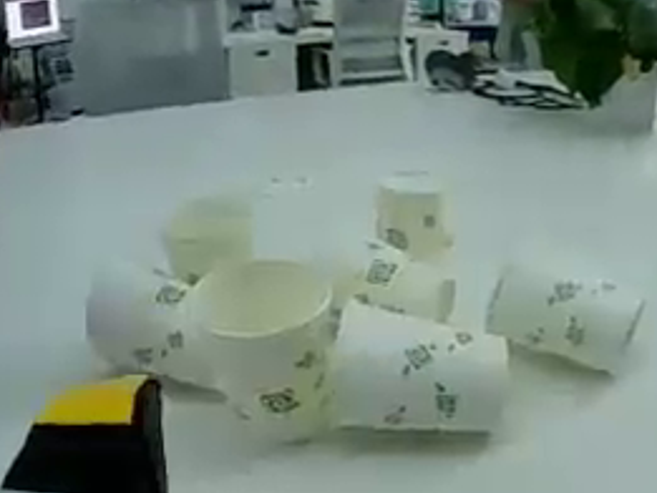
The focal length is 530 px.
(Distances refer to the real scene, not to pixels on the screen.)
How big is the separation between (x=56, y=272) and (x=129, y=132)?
558 millimetres

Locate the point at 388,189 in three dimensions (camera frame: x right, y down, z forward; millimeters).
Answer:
(44, -42, 388)

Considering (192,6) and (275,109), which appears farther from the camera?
(192,6)

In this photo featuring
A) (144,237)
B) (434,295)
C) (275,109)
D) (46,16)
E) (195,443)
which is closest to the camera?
(195,443)

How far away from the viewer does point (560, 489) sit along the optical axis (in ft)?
0.753

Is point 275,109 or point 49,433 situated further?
point 275,109

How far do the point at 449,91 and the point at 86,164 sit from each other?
821mm

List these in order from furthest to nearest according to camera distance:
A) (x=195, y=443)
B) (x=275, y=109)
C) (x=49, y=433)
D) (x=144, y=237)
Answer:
(x=275, y=109) > (x=144, y=237) > (x=195, y=443) > (x=49, y=433)

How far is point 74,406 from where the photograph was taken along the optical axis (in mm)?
101

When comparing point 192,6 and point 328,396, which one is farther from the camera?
point 192,6

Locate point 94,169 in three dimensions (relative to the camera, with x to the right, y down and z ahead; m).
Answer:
(-0.356, -0.095, 0.742)

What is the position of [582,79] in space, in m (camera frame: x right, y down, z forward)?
(0.418, -0.272, 0.777)

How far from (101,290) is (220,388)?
0.303 ft

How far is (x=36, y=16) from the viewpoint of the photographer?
8.353 feet

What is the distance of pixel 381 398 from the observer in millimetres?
252

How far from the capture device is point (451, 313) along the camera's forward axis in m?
0.383

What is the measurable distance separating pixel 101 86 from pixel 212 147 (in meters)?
0.939

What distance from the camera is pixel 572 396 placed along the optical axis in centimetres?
28.8

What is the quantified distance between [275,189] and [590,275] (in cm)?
41.8

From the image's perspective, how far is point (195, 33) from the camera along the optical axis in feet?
5.164

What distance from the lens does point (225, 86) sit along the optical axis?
1.624 metres

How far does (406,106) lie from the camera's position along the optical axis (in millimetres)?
1060

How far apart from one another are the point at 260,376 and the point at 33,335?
9.29 inches
